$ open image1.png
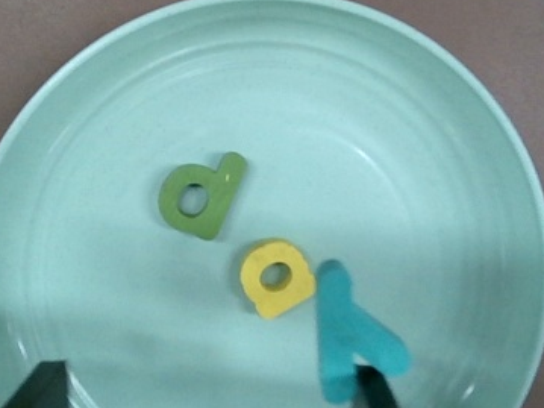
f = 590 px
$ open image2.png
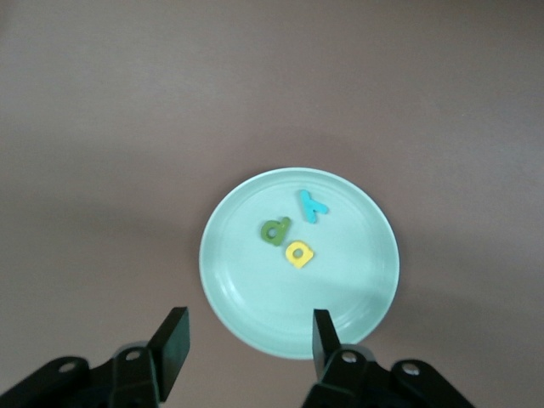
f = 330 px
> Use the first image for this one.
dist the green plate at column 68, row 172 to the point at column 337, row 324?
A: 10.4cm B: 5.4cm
A
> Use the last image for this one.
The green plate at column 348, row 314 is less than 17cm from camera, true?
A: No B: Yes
A
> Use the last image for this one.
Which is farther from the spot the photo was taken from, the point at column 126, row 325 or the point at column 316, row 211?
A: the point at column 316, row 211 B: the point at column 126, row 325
B
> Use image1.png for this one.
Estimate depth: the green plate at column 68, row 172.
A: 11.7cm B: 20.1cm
B
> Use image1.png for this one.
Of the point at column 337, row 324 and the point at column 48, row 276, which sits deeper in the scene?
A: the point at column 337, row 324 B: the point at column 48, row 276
B
